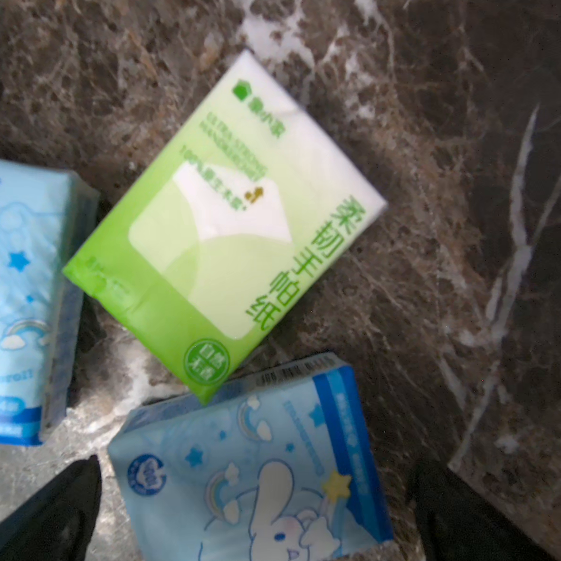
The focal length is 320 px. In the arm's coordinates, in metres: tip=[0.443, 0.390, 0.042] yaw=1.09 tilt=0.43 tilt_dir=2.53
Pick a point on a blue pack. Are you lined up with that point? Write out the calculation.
Blue pack: at (254, 470)
Spot straight below the gripper: (254, 470)
Gap right in the image ≈ 0.000 m
Gap up in the image ≈ 0.002 m
Image right, in the arm's axes = (cos(yaw), sin(yaw)) = (cos(1.09), sin(1.09)) = (0.462, 0.887)
Image up, in the arm's axes = (-sin(yaw), cos(yaw)) = (-0.887, 0.462)
Move = gap right × image right + gap up × image up = 0.000 × (0.462, 0.887) + 0.002 × (-0.887, 0.462) = (-0.002, 0.001) m
New position = tip + move = (0.443, 0.390) + (-0.002, 0.001) = (0.441, 0.391) m
Distance to move = √((-0.002)² + 0.001²) = 0.002 m
Lined up (within 0.02 m)? 0.002 < 0.02, so yes
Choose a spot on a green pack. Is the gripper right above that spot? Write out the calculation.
Green pack: at (225, 228)
Spot straight below the gripper: (254, 470)
Gap right in the image ≈ -0.009 m
Gap up in the image ≈ 0.064 m
Image right, in the arm's axes = (cos(yaw), sin(yaw)) = (cos(1.09), sin(1.09)) = (0.462, 0.887)
Image up, in the arm's axes = (-sin(yaw), cos(yaw)) = (-0.887, 0.462)
Move = gap right × image right + gap up × image up = -0.009 × (0.462, 0.887) + 0.064 × (-0.887, 0.462) = (-0.061, 0.022) m
New position = tip + move = (0.443, 0.390) + (-0.061, 0.022) = (0.382, 0.412) m
Distance to move = √((-0.061)² + 0.022²) = 0.065 m
Lined up (within 0.02 m)? 0.065 ≥ 0.02, so no
